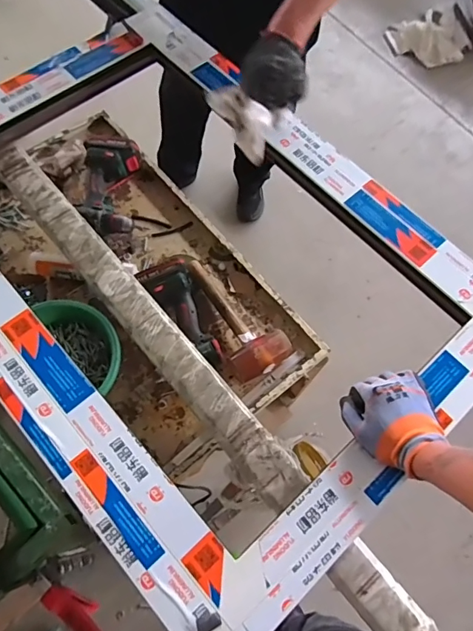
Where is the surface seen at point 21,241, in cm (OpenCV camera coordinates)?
(-48.3, -16.5, 102.3)

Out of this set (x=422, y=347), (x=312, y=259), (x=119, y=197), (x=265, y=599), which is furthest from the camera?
(x=312, y=259)

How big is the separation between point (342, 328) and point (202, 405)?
1101 millimetres

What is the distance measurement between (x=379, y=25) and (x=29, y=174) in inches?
86.18

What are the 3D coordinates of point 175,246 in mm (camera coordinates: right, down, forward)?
(-137, -155, 1025)

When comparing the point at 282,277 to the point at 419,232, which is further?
the point at 282,277

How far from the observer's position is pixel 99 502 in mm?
527

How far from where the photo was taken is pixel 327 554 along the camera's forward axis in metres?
0.516

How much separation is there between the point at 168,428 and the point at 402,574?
3.608 feet

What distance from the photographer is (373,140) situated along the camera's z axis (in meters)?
2.037

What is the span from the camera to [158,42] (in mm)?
857

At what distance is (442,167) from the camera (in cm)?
195.8

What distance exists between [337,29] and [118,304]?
6.830 feet

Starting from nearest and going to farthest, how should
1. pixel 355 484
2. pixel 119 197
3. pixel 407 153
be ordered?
1. pixel 355 484
2. pixel 119 197
3. pixel 407 153

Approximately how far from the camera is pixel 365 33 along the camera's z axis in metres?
2.231

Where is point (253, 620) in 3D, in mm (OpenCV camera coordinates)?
(18, 334, 486)

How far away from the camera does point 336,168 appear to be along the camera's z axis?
29.48 inches

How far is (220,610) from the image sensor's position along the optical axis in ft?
1.598

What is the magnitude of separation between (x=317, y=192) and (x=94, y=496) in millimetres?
570

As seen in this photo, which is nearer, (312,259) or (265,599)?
(265,599)

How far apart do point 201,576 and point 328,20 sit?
244.0 centimetres

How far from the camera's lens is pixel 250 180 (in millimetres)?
1754
